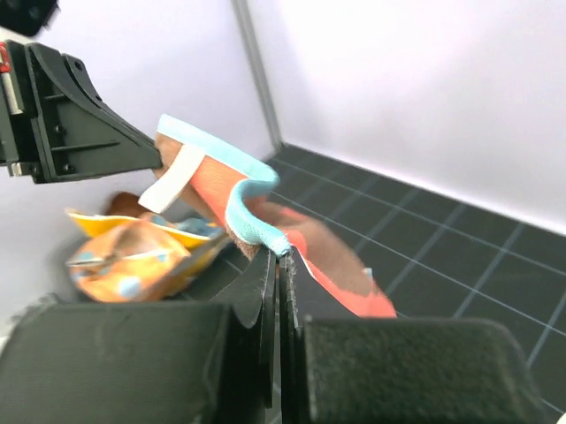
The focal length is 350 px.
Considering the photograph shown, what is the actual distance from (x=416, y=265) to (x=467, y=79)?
332 mm

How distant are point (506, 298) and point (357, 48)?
1.757 ft

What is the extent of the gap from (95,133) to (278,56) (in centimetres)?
72.0

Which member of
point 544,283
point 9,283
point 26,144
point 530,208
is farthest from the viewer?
point 9,283

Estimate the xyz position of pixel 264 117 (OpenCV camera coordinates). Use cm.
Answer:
(-5.9, -28.4, 103.9)

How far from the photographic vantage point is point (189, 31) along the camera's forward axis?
0.801 m

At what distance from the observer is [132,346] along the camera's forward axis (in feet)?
0.105

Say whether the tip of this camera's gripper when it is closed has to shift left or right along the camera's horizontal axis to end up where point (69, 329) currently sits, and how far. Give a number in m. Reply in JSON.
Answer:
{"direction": "left", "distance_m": 0.018}

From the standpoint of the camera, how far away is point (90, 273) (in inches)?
26.74

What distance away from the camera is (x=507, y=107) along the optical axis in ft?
1.855

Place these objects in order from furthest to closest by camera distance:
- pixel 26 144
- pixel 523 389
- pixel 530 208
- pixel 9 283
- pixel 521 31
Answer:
pixel 9 283 → pixel 530 208 → pixel 521 31 → pixel 26 144 → pixel 523 389

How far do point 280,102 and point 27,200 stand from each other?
655mm

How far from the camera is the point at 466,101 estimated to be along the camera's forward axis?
1.990 feet

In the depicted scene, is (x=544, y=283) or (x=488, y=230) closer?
(x=544, y=283)

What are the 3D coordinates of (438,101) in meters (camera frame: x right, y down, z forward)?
(0.288, -0.207, 0.644)

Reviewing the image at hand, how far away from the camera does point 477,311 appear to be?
1.737ft

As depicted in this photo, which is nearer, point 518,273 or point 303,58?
point 518,273

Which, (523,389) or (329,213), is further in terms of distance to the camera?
(329,213)

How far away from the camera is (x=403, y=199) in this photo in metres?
0.751

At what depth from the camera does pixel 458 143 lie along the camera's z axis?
0.667 metres

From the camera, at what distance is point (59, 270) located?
75.7 centimetres

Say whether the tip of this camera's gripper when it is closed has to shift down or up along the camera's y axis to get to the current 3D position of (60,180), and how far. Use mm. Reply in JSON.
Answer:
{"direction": "up", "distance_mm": 42}

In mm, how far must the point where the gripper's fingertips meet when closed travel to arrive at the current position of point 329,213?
633

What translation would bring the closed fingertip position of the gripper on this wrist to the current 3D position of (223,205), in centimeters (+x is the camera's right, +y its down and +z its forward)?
(-3.8, -2.2, 8.1)

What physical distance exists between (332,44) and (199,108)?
367 millimetres

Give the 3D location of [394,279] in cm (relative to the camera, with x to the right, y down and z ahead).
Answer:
(19.4, 11.9, 60.7)

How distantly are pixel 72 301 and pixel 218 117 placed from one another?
1.886 ft
